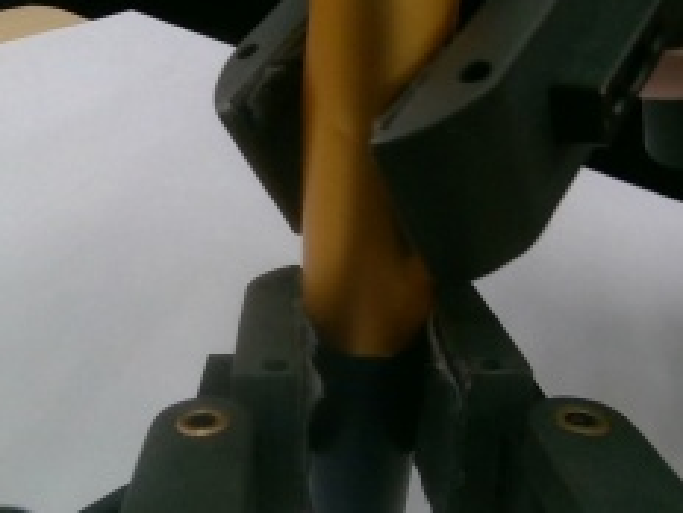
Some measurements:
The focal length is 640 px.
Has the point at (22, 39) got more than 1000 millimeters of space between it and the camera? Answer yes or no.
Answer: No
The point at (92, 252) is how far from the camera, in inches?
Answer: About 11 inches
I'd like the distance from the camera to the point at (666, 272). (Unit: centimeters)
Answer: About 39 centimeters
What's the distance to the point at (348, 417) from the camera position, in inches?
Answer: About 3 inches
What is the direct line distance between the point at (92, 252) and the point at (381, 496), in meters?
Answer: About 0.22 meters
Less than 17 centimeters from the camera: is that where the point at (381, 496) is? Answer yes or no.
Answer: Yes
